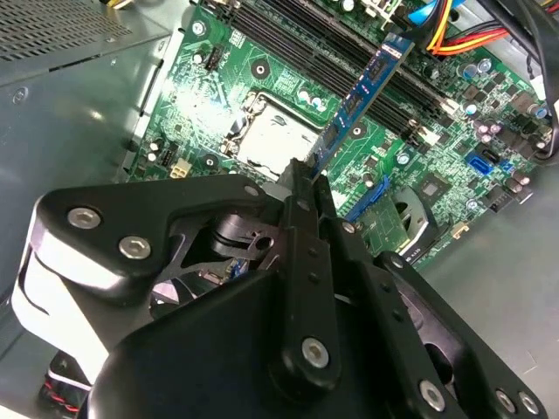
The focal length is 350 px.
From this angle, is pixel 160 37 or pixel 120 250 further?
pixel 160 37

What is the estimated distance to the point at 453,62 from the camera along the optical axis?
207mm

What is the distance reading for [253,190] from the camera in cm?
11.8

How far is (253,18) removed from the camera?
0.20m

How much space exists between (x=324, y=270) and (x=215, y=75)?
0.17 metres

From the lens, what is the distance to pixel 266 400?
0.06m

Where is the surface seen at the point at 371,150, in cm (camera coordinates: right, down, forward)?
(6.5, -3.9, 24.1)

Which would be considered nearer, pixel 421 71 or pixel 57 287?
pixel 57 287

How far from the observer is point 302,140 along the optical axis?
0.23m

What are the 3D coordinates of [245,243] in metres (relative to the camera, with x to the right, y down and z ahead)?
(-0.011, 0.013, 0.117)

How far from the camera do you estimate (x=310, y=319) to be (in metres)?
0.07

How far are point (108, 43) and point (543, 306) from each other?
0.870 ft

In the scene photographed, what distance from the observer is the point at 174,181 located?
0.330ft

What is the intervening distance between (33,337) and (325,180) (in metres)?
0.18

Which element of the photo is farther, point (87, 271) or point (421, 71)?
point (421, 71)

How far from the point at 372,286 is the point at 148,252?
58 mm

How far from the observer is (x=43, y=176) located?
146mm

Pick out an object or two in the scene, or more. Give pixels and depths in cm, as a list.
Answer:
- ram (362, 97): 14.9 cm
